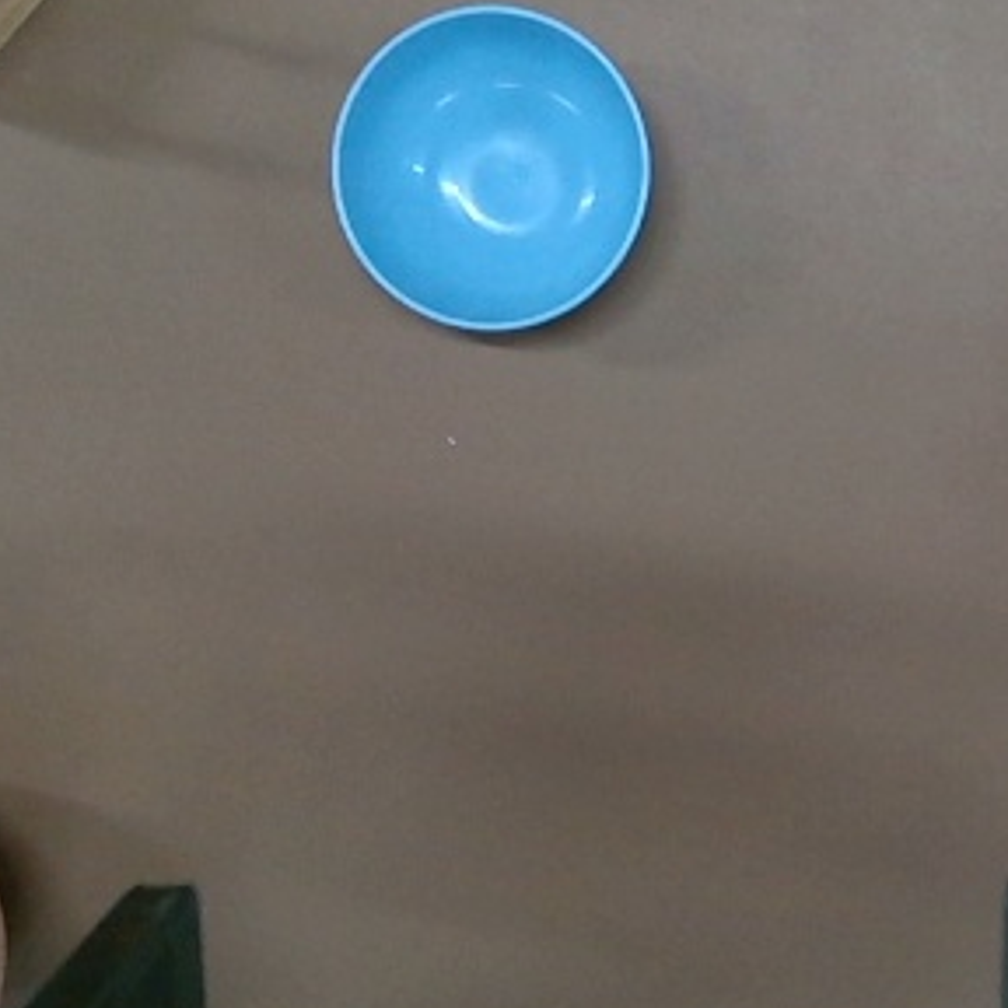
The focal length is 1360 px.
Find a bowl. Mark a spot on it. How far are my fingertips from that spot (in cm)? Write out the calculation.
Where the fingertips would meet: at (609, 909), depth: about 16.4 cm
Bowl: at (491, 152), depth: about 59.9 cm
Ahead = object depth - fingertip depth = 59.9 - 16.4 = 43.5 cm
Right of the fingertips: about -7.9 cm
Down from the fingertips: about -17.0 cm
Distance = sqrt(ahead^2 + right^2 + down^2) = sqrt(43.5^2 + (-7.9)^2 + (-17.0)^2) = 47.4 cm
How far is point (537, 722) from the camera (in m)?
0.636
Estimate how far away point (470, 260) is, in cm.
60.2
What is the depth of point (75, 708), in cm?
65.1
